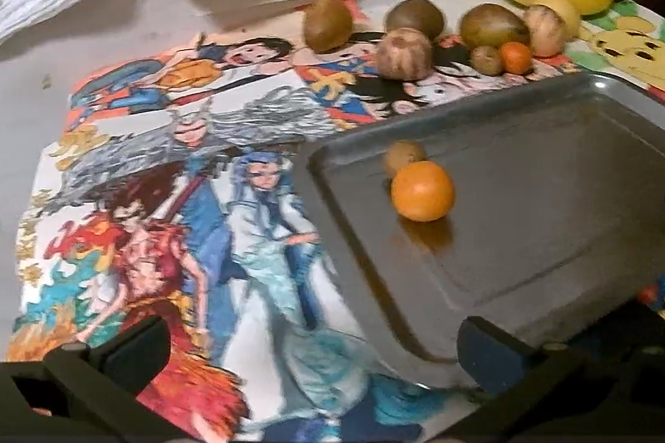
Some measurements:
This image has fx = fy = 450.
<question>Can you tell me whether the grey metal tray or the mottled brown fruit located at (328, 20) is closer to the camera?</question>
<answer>The grey metal tray.</answer>
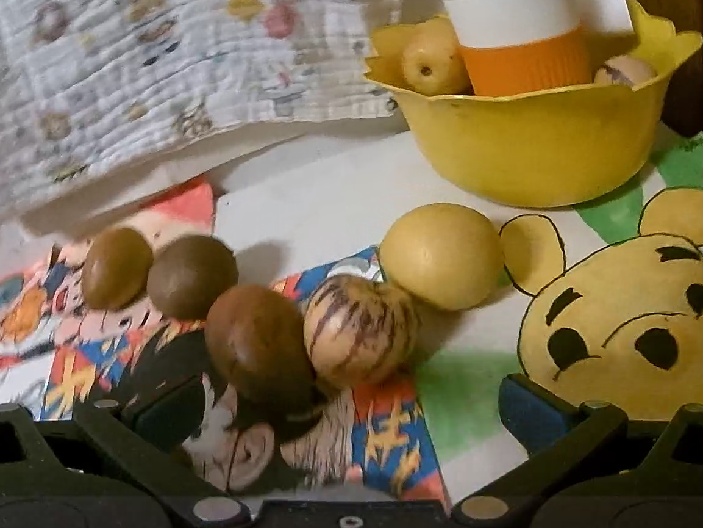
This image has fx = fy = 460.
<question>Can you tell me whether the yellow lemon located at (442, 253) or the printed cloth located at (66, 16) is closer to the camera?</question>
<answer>The yellow lemon.</answer>
